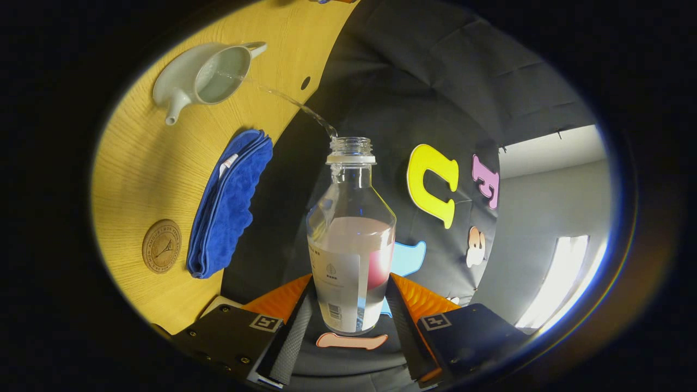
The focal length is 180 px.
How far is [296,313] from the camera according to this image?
0.253 ft

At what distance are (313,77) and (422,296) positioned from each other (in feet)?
2.25

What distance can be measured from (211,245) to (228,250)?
0.08 meters

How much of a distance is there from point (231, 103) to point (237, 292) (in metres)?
0.54

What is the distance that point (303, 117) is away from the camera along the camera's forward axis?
0.52 metres

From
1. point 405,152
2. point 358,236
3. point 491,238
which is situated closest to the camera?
point 358,236

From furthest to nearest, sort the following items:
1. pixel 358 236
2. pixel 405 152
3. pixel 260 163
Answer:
1. pixel 405 152
2. pixel 260 163
3. pixel 358 236

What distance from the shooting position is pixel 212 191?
0.752 ft

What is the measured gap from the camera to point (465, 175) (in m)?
0.67

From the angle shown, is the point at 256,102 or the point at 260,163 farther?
the point at 260,163

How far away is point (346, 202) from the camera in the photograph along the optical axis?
3.75 inches

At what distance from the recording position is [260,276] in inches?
16.05

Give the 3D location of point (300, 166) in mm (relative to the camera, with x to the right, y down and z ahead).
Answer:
(-143, -115, 493)

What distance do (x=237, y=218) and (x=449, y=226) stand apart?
742mm

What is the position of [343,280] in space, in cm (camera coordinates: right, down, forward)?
(-0.3, 5.1, 9.0)

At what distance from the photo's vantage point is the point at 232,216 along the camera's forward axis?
28.6 cm

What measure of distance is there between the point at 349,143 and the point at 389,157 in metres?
0.52

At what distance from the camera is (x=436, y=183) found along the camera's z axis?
626 mm

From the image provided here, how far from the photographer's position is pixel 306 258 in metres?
0.45

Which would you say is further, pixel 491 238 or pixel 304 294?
pixel 491 238

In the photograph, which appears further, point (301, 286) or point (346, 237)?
point (301, 286)

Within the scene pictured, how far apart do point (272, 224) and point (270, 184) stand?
0.13m

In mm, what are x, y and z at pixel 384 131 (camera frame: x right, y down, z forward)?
(128, -280, 563)
